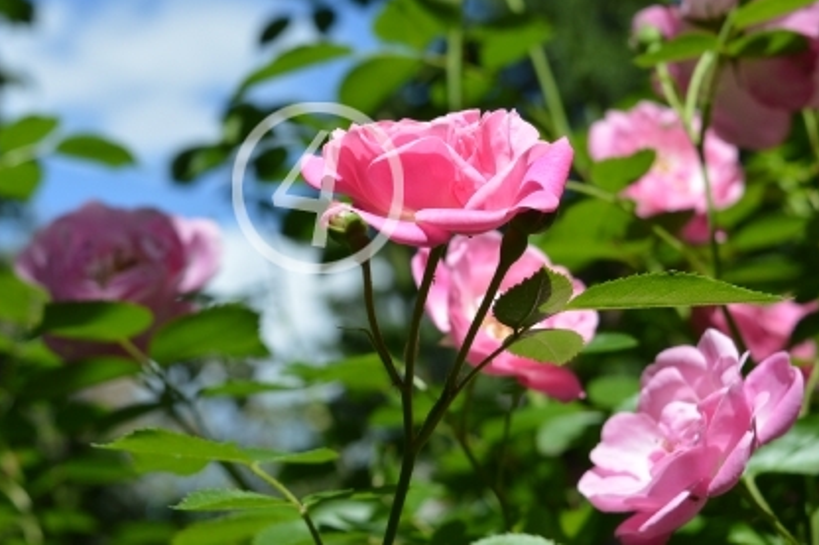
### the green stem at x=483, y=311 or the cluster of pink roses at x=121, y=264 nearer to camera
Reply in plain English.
The green stem.

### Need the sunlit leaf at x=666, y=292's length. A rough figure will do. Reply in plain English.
Estimated 5 cm.

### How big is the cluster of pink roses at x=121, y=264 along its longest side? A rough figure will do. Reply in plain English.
Best guess, 8 cm.

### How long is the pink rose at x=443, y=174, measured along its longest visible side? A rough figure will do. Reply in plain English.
Best guess, 6 cm.

